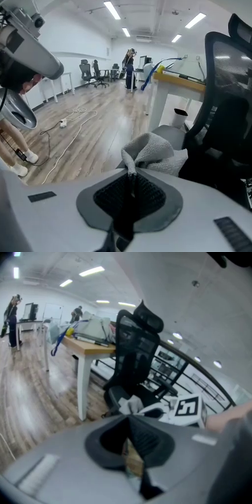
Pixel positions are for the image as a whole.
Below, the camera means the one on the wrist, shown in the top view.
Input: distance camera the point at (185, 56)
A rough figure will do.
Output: Approx. 37cm
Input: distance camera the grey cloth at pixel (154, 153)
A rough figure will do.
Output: Approx. 11cm
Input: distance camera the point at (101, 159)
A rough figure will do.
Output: Approx. 83cm
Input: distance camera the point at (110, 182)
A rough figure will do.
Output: Approx. 7cm
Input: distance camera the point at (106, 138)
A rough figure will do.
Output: Approx. 109cm
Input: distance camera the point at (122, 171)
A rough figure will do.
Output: Approx. 10cm
